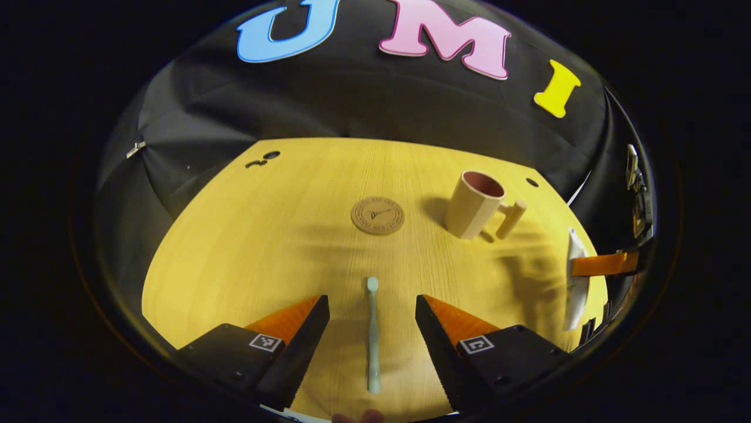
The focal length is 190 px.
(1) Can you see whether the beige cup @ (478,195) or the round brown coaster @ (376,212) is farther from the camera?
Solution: The round brown coaster is farther.
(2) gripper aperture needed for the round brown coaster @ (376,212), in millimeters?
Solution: Best guess: 92 millimeters.
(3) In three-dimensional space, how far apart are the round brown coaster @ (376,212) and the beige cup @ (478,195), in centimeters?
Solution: Around 17.3 centimeters.
